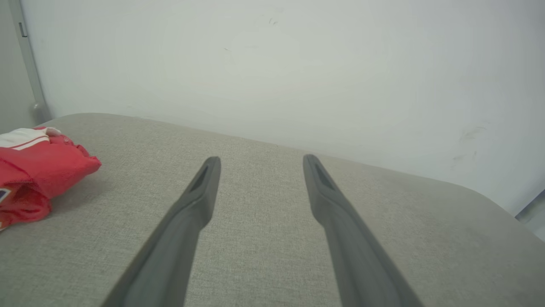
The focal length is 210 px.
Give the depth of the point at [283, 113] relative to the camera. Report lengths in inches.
25.2
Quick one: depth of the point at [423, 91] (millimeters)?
617
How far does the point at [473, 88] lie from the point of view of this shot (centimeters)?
61.4
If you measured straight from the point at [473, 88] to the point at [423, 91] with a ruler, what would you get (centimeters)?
16.4
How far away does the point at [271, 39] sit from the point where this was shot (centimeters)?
54.7
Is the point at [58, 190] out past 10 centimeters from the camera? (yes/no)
Yes
